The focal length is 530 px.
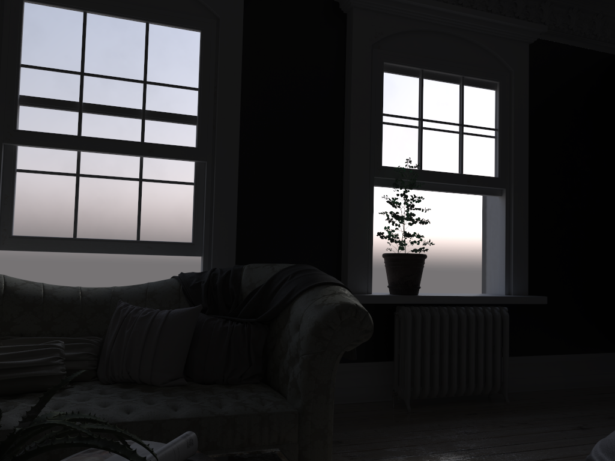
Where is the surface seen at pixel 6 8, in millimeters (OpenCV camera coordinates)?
(-2041, -1579, 3615)

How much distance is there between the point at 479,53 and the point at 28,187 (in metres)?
3.99

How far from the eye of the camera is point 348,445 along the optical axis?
3.37 meters

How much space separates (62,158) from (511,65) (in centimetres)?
401

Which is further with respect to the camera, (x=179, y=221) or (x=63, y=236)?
(x=179, y=221)

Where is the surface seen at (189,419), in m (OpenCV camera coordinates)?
(-0.53, 0.81, 2.41)

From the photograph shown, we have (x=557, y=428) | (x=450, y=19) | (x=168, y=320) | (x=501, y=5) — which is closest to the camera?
(x=168, y=320)

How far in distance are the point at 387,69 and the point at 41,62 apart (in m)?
2.71

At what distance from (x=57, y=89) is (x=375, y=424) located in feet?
10.7

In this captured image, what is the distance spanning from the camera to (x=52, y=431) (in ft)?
2.80

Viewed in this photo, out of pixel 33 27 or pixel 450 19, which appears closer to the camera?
pixel 33 27

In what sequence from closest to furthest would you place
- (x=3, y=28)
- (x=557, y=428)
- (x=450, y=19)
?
(x=3, y=28), (x=557, y=428), (x=450, y=19)

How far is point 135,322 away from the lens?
3.00m

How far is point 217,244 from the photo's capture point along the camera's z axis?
4.00 m

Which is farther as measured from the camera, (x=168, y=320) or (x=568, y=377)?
(x=568, y=377)

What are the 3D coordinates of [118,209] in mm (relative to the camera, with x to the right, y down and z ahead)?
(-1381, -233, 3880)

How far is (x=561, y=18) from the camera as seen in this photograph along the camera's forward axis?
17.5ft

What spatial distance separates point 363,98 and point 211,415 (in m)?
2.98

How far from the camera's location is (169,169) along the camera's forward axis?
402 centimetres

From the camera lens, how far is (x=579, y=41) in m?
5.49

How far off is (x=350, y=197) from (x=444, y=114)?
1.25 meters

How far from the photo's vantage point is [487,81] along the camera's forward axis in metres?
4.97

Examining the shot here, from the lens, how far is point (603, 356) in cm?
540
